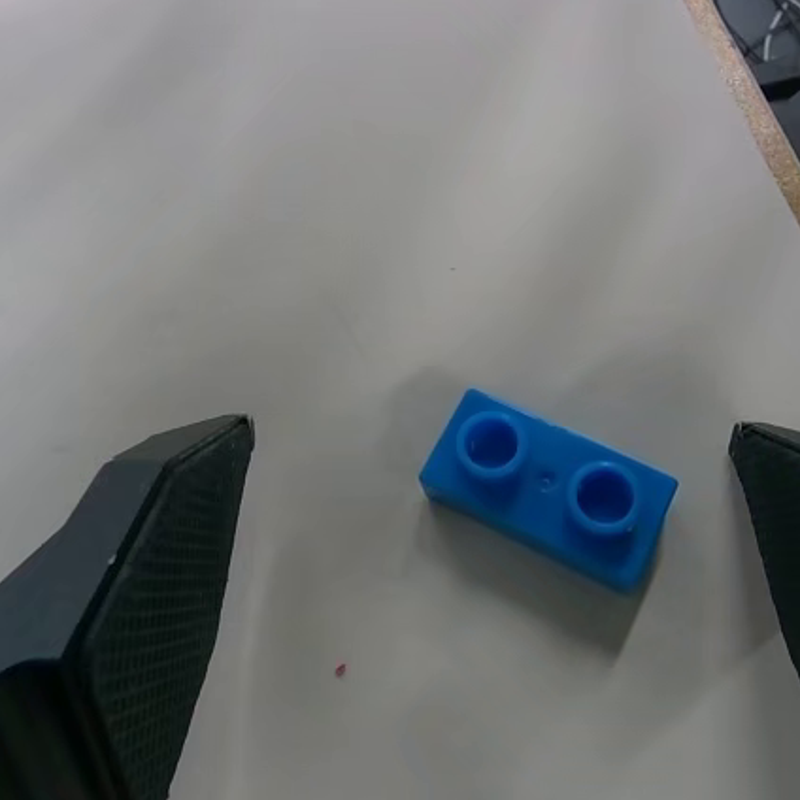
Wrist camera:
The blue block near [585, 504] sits 98mm from the camera.
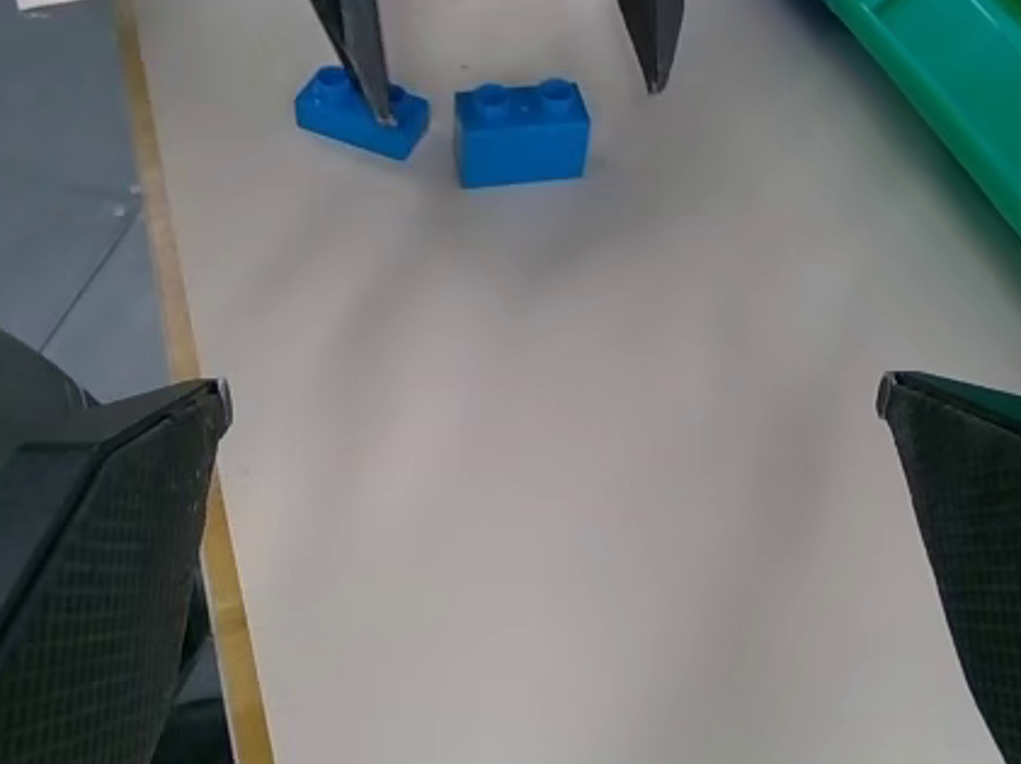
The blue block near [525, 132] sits 236mm from the camera.
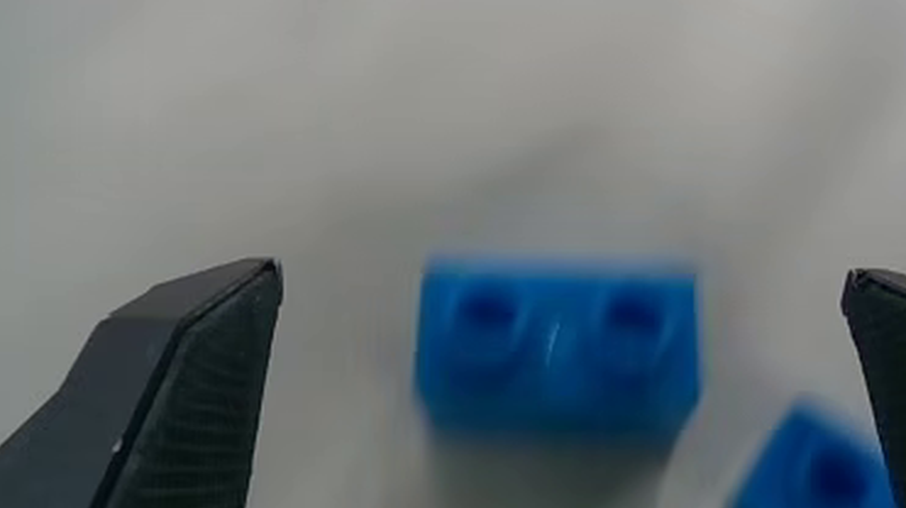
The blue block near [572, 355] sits 117mm from the camera.
